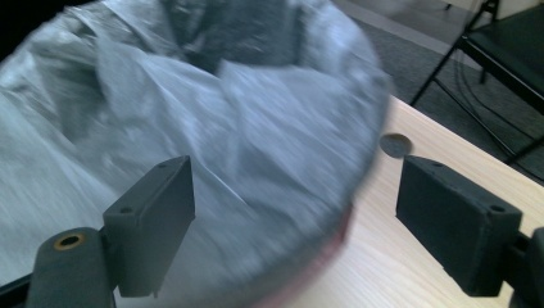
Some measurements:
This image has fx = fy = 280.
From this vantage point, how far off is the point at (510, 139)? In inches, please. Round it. 46 in
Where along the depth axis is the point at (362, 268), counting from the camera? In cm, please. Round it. 36 cm
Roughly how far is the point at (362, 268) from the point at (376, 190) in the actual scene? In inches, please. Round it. 5 in
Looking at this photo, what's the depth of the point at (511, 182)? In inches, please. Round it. 16 in
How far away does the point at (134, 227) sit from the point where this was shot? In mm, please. 63 mm
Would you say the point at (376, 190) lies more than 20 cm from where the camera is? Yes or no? Yes
